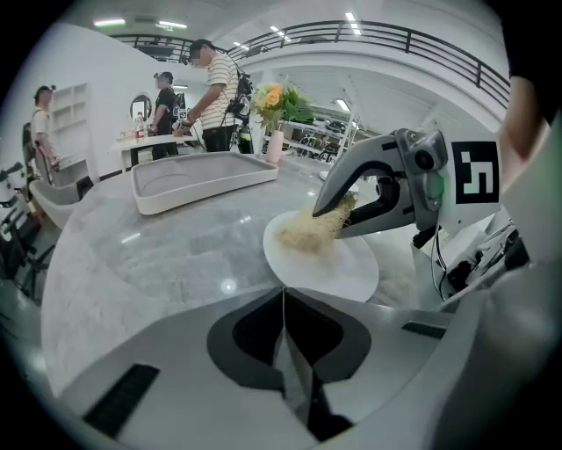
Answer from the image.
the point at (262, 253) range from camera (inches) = 6
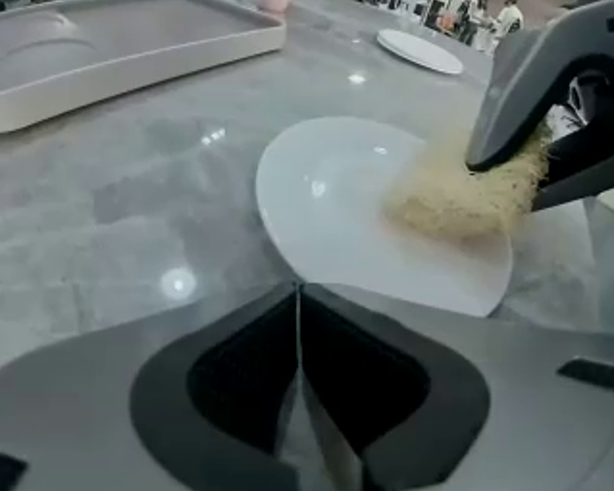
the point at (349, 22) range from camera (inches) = 17
